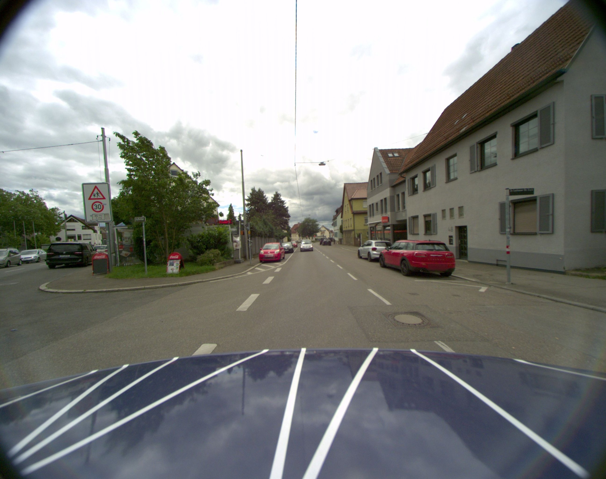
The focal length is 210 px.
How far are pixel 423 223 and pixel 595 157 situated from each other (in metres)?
8.65

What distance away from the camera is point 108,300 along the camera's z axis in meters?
6.75

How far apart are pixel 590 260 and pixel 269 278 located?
11.6 m

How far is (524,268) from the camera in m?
8.52

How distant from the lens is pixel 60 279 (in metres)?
11.3

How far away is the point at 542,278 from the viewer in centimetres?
736

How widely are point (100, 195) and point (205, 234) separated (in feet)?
18.3

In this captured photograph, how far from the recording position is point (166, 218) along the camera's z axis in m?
11.6

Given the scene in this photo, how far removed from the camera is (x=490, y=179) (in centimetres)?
986

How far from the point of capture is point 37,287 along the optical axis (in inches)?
364

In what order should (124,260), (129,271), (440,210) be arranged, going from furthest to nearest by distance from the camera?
(124,260) → (440,210) → (129,271)

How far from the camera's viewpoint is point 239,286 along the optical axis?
319 inches

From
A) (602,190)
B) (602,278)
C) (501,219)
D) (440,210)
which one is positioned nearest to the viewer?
(602,278)

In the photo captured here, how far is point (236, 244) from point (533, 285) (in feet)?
50.2

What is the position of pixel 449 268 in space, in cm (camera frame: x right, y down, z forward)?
(527, 97, 770)

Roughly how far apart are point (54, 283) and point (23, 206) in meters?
71.6

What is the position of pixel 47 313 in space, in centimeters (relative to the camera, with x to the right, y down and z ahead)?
(-678, 188, 563)

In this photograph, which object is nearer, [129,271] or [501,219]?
[501,219]

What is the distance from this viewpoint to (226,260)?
48.8 feet

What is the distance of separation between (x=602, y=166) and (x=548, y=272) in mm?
3778

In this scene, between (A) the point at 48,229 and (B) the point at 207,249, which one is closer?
(B) the point at 207,249

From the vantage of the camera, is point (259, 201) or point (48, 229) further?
point (48, 229)

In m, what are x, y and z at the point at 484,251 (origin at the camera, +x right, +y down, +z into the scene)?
(8.80, 0.46, 10.38)
